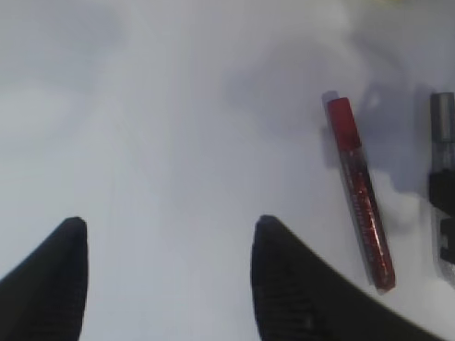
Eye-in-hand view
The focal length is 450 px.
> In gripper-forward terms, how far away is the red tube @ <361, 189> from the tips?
About 15.3 cm.
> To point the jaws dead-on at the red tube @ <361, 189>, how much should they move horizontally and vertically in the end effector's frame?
Right: 12.1 cm; down: 6.6 cm.
